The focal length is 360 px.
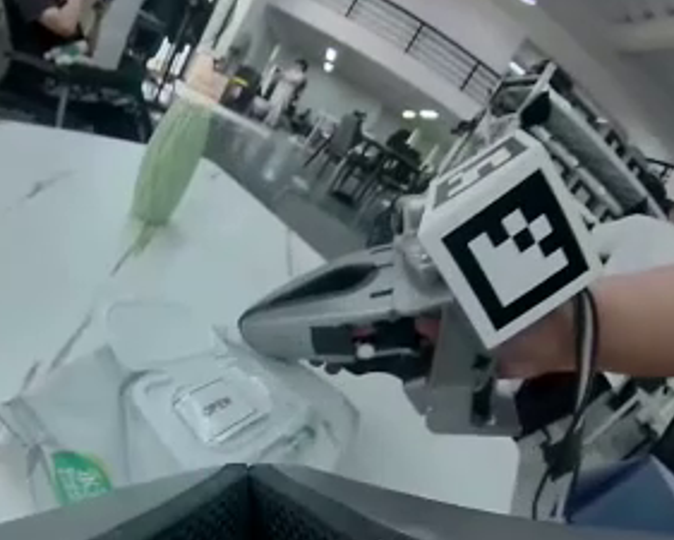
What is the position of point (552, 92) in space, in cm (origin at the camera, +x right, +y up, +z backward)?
(140.2, 109.7, -213.4)

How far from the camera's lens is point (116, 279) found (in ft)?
0.82

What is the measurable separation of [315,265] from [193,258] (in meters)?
0.23

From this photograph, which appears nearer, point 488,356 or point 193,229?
point 488,356

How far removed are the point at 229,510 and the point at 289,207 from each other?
9.937 ft

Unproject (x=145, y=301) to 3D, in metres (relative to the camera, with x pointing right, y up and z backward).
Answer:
(-0.146, -0.024, -0.251)

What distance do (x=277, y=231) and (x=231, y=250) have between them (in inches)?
6.32

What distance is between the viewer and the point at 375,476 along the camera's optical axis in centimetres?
26.0

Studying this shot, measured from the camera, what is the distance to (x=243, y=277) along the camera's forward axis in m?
0.38

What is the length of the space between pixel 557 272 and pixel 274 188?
2.95 meters

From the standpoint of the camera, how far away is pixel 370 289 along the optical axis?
0.21 meters

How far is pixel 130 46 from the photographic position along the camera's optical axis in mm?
3058

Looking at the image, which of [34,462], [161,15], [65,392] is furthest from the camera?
[161,15]

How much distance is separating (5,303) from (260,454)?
18.2 centimetres

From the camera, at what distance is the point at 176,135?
1.024 ft

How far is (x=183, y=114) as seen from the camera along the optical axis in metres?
0.31

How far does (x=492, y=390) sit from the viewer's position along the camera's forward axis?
0.734ft

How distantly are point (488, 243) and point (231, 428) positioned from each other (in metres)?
0.15

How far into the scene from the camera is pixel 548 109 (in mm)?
2168

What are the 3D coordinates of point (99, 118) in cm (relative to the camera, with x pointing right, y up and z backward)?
(-110.2, 76.3, -142.7)

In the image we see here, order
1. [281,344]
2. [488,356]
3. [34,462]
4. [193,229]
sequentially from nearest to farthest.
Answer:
[34,462]
[488,356]
[281,344]
[193,229]

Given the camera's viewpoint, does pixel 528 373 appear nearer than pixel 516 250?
No

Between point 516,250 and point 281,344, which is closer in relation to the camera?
point 516,250
